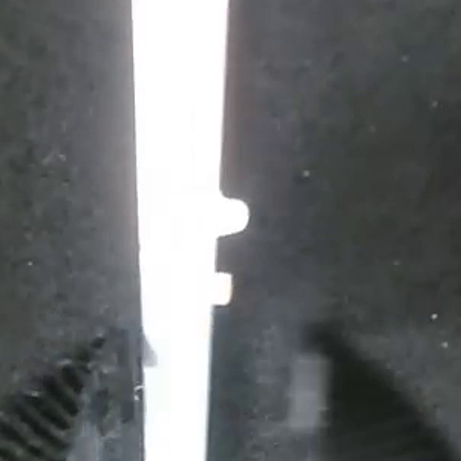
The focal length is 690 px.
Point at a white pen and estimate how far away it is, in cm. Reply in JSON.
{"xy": [178, 127], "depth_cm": 10.9}
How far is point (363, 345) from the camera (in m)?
0.133
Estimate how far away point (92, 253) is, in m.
0.126
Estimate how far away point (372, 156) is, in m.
0.110
